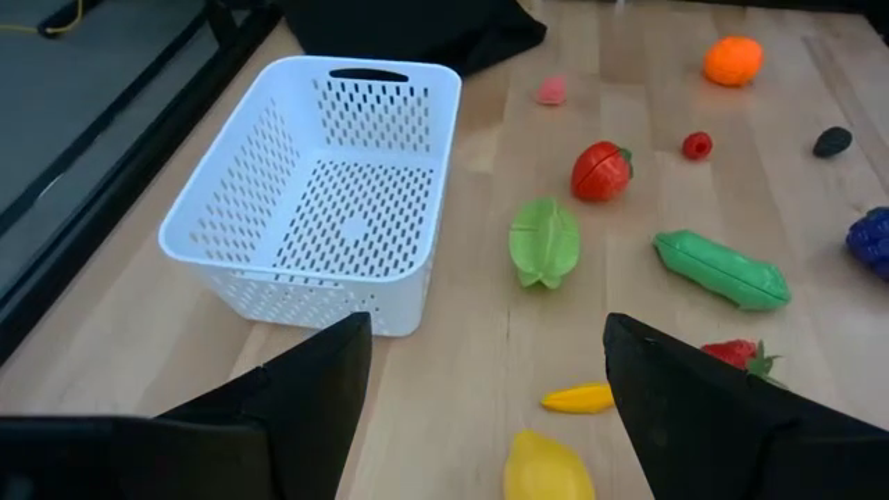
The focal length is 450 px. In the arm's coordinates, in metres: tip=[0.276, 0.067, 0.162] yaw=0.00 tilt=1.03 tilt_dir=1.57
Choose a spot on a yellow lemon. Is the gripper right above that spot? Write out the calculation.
Yellow lemon: pixel (545, 472)
Going straight down, the gripper lands at: (469, 486)
Gap right in the picture ~ 0.035 m
Gap up in the picture ~ -0.001 m
Picture right, in the arm's axes = (cos(yaw), sin(yaw)) = (cos(0.00), sin(0.00)) = (1.000, 0.000)
Picture up, in the arm's axes = (-sin(yaw), cos(yaw)) = (0.000, 1.000)
Move = gap right * picture right + gap up * picture up = 0.035 * (1.000, 0.000) + (-0.001) * (0.000, 1.000) = (0.035, -0.001) m
Goal = tip + move = (0.276, 0.067) + (0.035, -0.001) = (0.311, 0.066) m
Length of the move = sqrt(0.035**2 + (-0.001)**2) = 0.035 m
Lined up (within 0.02 m)? 0.035 >= 0.02, so no
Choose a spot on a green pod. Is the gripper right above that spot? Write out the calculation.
Green pod: pixel (742, 278)
Going straight down, the gripper lands at: (469, 486)
Gap right in the picture ~ 0.183 m
Gap up in the picture ~ 0.120 m
Picture right, in the arm's axes = (cos(yaw), sin(yaw)) = (cos(0.00), sin(0.00)) = (1.000, 0.000)
Picture up, in the arm's axes = (-sin(yaw), cos(yaw)) = (0.000, 1.000)
Move = gap right * picture right + gap up * picture up = 0.183 * (1.000, 0.000) + 0.120 * (0.000, 1.000) = (0.183, 0.120) m
Goal = tip + move = (0.276, 0.067) + (0.183, 0.120) = (0.459, 0.187) m
Length of the move = sqrt(0.183**2 + 0.120**2) = 0.219 m
Lined up (within 0.02 m)? 0.219 >= 0.02, so no
